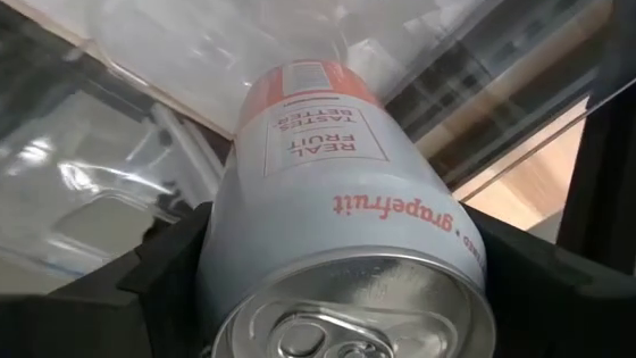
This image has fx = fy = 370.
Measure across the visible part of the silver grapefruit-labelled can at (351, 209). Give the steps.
Physical size: about 5.6 cm
Edges: (214, 209), (461, 209)
Size in the image = 461 - 214 = 247 px
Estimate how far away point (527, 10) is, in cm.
19.0
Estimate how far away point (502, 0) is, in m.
0.19
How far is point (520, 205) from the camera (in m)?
0.28
